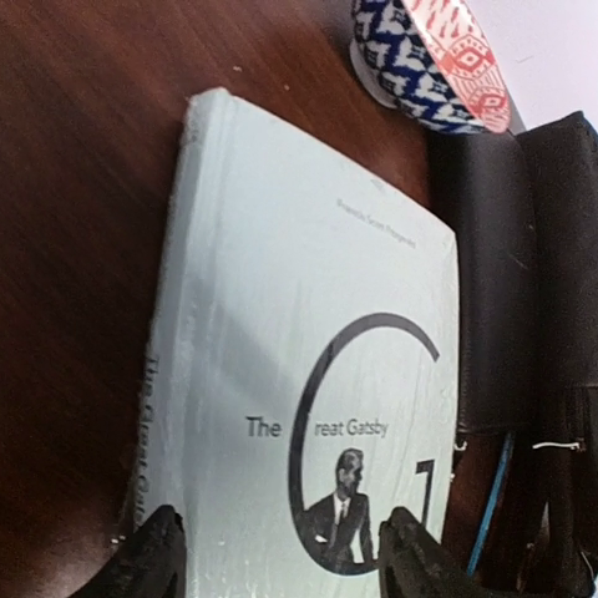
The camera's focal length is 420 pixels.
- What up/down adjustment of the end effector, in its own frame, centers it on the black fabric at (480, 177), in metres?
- Up 0.068 m
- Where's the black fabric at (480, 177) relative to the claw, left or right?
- Right
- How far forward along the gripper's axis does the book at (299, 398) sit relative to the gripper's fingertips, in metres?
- 0.038 m
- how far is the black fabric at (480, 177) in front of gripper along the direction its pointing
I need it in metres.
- 0.176 m
